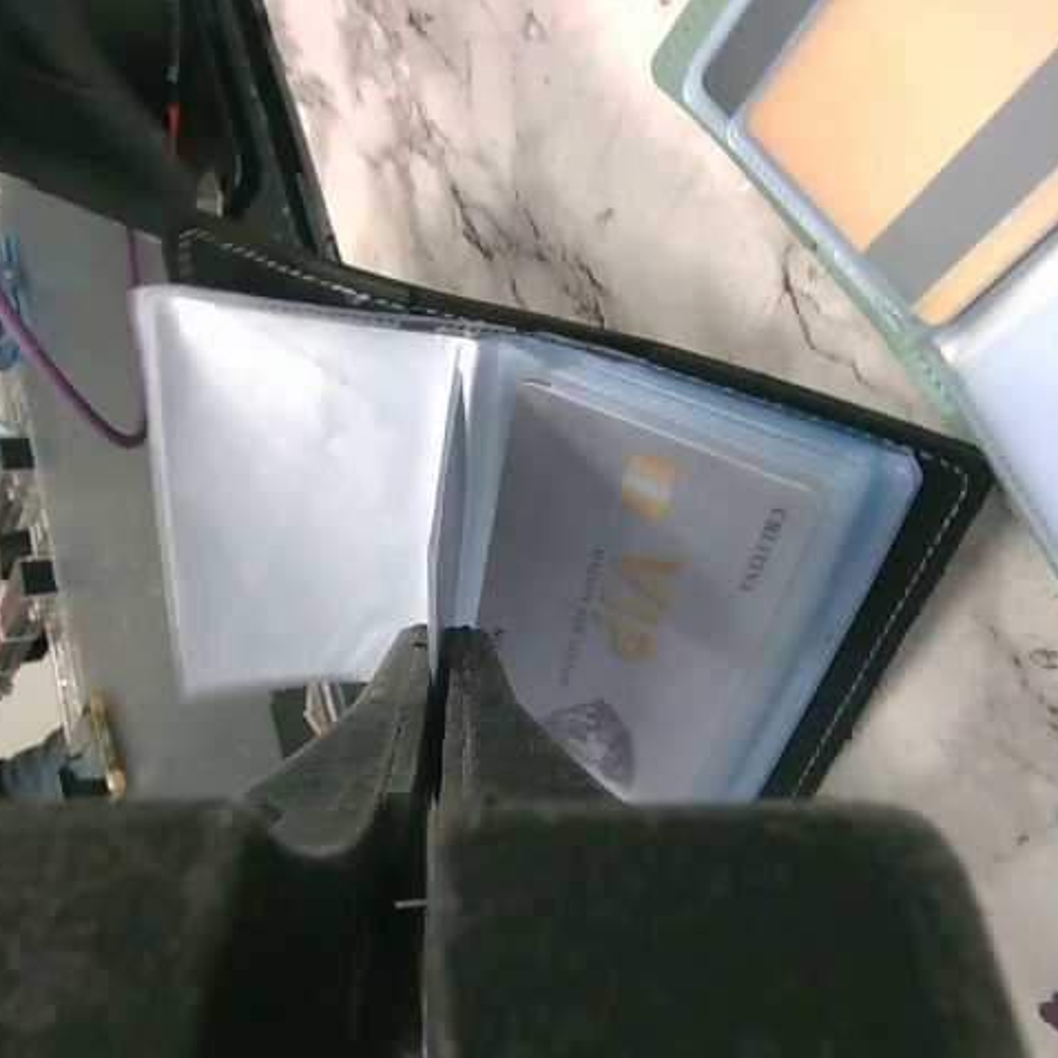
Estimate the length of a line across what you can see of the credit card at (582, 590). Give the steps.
Physical size ≈ 5.0 cm
Edge pixels: (487, 560), (759, 646)
Size in the image = √((759 − 487)² + (646 − 560)²) = 285 px
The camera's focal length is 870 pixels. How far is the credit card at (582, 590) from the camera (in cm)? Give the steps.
Distance = focal length × physical size ÷ size in the image = 870 × 5.0 ÷ 285 = 15.3 cm
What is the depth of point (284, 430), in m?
0.16
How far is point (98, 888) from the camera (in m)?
0.03
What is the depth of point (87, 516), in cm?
63.0
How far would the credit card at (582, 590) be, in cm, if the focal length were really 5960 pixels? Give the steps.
Distance = focal length × physical size ÷ size in the image = 5960 × 5.0 ÷ 285 = 104.6 cm
